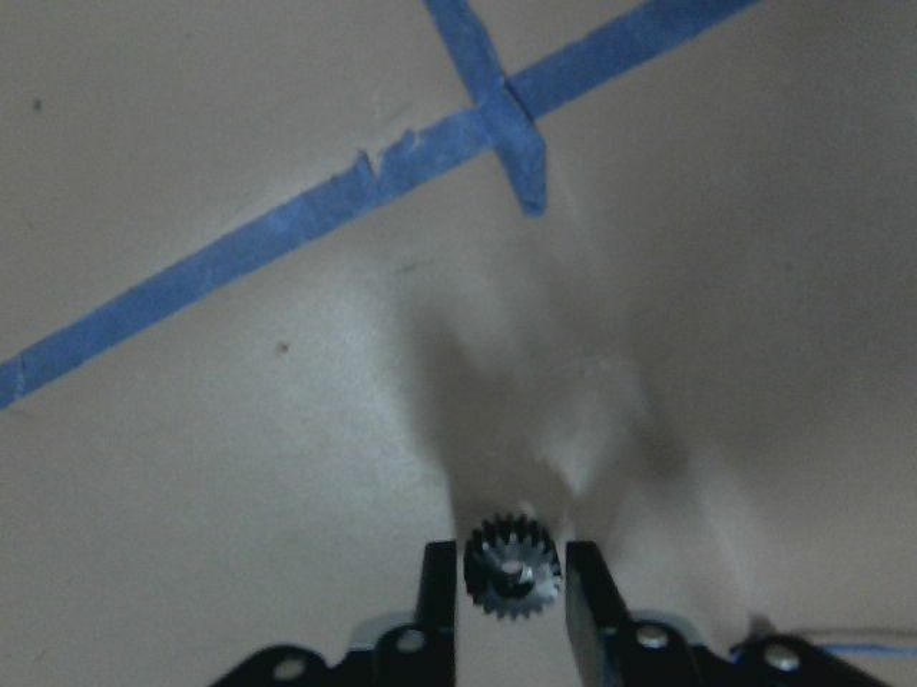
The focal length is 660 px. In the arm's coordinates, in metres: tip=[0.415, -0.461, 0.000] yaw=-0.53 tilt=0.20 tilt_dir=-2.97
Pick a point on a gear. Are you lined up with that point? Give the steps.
Gear: pixel (510, 554)
Going straight down, the gripper lands at: (511, 587)
Gap right in the image ≈ 0.000 m
Gap up in the image ≈ 0.013 m
Image right, in the arm's axes = (cos(yaw), sin(yaw)) = (cos(-0.53), sin(-0.53)) = (0.863, -0.506)
Image up, in the arm's axes = (-sin(yaw), cos(yaw)) = (0.506, 0.863)
Move = gap right · image right + gap up · image up = 0.000 · (0.863, -0.506) + 0.013 · (0.506, 0.863) = (0.007, 0.011) m
Target = tip + move = (0.415, -0.461) + (0.007, 0.011) = (0.422, -0.450) m
Length of the move = √(0.007² + 0.011²) = 0.013 m
Lined up (within 0.02 m)? 0.013 < 0.02, so yes
